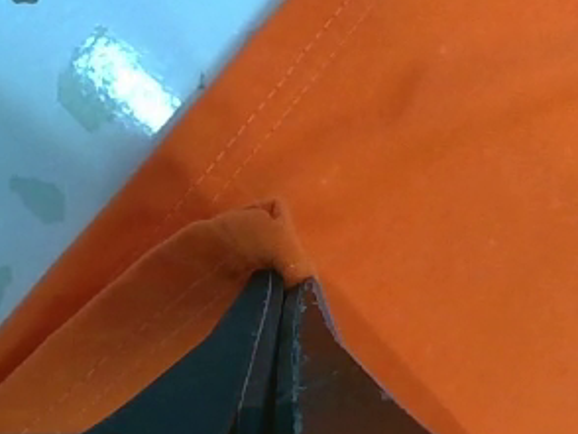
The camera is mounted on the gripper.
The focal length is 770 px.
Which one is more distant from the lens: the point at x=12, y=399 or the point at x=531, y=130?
the point at x=531, y=130
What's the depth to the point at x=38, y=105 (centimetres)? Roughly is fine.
17 cm
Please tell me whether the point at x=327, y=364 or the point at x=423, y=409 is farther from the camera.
the point at x=423, y=409
